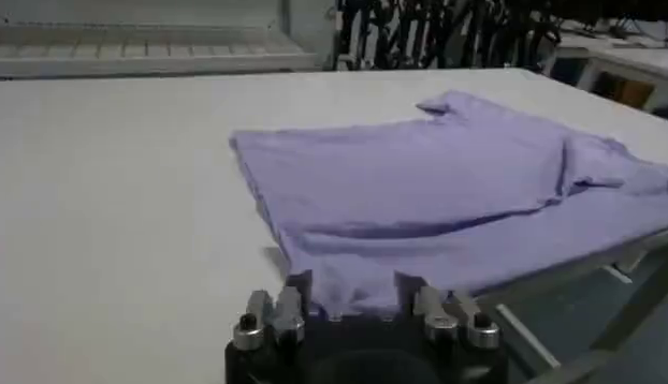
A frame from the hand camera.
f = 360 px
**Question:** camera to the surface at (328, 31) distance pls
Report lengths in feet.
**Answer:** 4.6 feet

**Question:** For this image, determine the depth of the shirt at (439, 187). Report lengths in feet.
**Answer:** 1.3 feet

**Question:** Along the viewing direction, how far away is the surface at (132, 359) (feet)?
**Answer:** 0.7 feet

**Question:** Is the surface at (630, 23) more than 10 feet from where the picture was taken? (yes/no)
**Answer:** no

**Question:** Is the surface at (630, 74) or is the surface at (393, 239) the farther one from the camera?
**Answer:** the surface at (630, 74)

